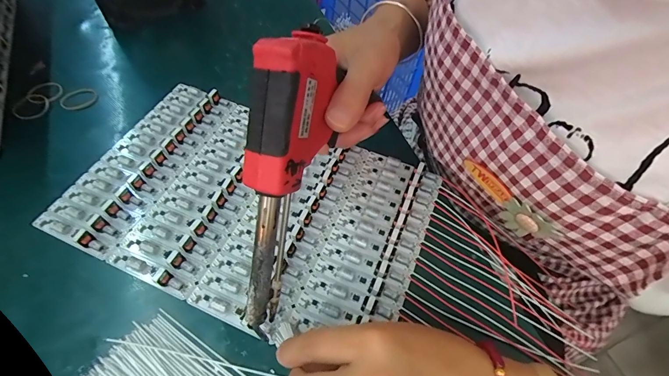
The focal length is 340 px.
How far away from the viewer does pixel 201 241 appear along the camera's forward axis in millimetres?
281

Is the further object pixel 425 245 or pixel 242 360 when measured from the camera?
pixel 425 245

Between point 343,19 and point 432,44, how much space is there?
1.176 meters

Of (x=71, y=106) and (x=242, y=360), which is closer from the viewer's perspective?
(x=242, y=360)

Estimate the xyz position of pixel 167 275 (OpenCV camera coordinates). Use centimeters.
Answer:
(-12.7, 6.7, 26.1)

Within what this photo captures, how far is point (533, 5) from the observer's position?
184 mm

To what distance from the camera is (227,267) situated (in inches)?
10.77

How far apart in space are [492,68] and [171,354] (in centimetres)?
27.5

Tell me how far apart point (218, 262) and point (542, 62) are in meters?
0.256

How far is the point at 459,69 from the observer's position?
222 mm

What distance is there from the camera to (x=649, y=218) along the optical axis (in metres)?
0.172

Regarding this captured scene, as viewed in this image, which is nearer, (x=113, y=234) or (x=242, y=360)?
(x=242, y=360)

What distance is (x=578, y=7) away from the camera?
0.165 metres

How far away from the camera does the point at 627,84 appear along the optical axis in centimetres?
15.7

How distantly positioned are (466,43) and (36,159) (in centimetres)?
38.5

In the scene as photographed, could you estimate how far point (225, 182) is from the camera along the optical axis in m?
0.303

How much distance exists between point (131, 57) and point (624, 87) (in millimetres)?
470

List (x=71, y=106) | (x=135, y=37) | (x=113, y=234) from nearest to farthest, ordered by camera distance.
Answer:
(x=113, y=234), (x=71, y=106), (x=135, y=37)

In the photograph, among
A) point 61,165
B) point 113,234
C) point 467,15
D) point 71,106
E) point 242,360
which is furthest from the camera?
point 71,106

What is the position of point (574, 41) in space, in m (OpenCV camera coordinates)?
(0.117, -0.071, 0.168)

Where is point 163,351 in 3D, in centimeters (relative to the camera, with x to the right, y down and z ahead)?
(-11.6, 11.2, 23.5)

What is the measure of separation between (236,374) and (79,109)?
311mm

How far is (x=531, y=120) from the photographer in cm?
19.2
